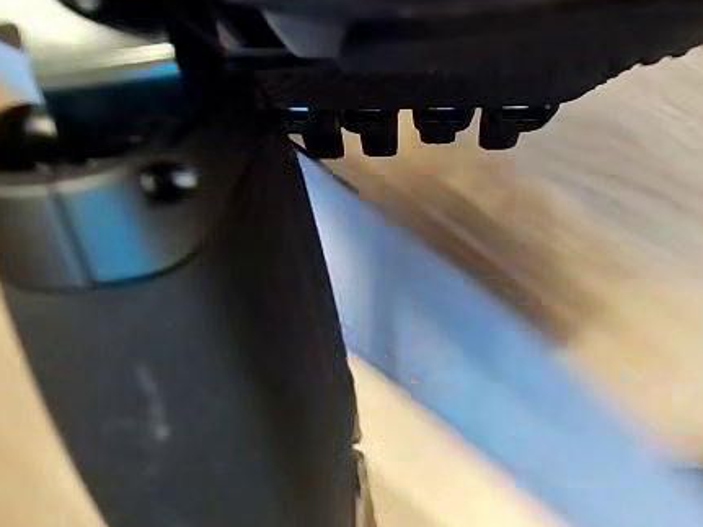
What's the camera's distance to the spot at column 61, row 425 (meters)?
Approx. 0.061 meters

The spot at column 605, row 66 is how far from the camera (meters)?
Approx. 0.057 meters

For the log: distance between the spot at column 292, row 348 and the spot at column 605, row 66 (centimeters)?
Approx. 5.3 centimeters

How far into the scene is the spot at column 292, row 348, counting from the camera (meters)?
Approx. 0.066 meters

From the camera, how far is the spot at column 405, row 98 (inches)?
Approx. 2.9 inches

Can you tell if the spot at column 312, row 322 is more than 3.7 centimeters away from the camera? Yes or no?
Yes

